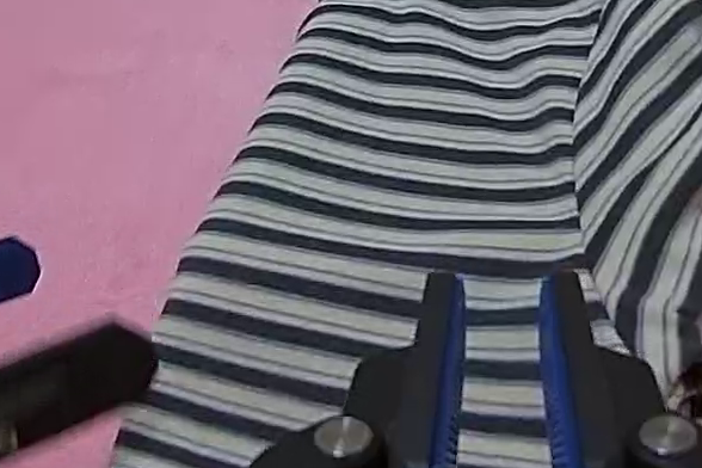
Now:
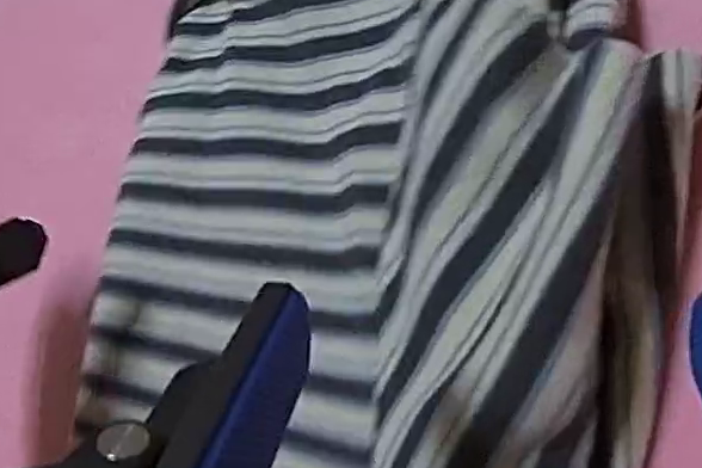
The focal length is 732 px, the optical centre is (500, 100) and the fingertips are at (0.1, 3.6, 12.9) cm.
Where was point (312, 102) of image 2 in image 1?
[490, 35]
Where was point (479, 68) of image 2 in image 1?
[668, 14]
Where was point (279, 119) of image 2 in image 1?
[460, 41]
